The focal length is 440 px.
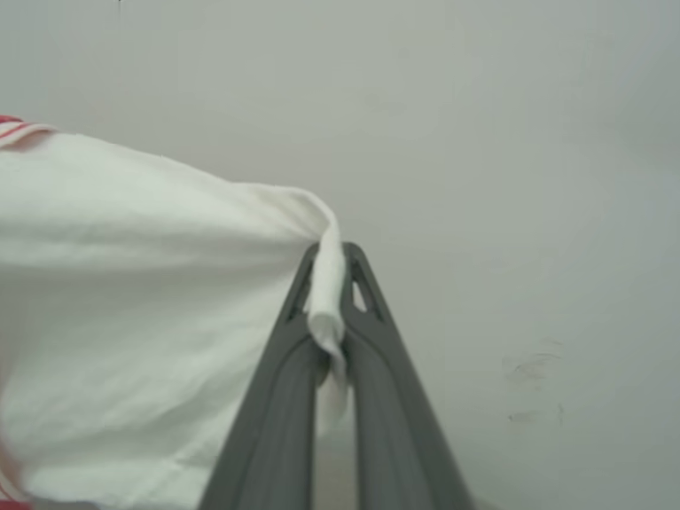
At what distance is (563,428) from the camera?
2.276ft

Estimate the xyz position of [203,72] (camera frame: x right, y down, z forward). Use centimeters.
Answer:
(-17.1, -22.9, 52.3)

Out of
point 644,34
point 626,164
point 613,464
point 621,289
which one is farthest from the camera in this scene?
point 613,464

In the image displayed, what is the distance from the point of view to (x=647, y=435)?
0.689 meters

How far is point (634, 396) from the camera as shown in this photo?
26.00 inches

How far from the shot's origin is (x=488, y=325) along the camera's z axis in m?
0.631

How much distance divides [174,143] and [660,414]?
82.4cm

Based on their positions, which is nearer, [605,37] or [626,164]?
[605,37]

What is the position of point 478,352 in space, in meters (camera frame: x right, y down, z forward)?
(0.204, 0.144, 0.650)

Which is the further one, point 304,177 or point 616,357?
point 616,357

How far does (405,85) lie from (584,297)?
0.380m

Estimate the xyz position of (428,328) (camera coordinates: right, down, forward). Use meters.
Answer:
(0.129, 0.107, 0.641)

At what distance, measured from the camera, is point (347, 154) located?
55.0 cm

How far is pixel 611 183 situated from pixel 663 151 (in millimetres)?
69

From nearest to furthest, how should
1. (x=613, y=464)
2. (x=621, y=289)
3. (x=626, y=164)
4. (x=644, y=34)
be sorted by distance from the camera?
(x=644, y=34)
(x=626, y=164)
(x=621, y=289)
(x=613, y=464)

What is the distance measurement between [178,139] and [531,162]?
17.90 inches

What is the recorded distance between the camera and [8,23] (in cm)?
51.5

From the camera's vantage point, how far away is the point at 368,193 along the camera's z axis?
1.861 ft

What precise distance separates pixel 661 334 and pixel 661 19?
0.417 metres

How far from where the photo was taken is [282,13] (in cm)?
48.9

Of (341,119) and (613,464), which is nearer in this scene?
(341,119)

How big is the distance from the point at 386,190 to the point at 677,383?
0.528 meters

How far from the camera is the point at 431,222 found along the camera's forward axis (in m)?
0.576
